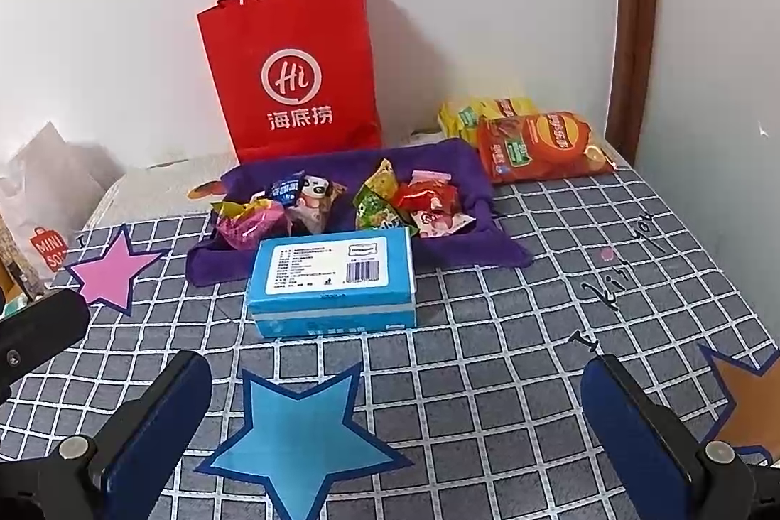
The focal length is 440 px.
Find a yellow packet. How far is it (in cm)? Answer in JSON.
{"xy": [457, 117], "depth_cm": 65.6}
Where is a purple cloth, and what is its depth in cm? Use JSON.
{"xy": [212, 261], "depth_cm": 47.0}
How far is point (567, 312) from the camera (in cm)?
40.6
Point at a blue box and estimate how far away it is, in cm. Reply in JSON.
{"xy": [343, 280], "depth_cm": 39.2}
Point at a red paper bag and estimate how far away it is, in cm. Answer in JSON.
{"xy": [288, 53], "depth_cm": 54.2}
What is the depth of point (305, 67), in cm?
55.8
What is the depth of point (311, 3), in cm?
50.4
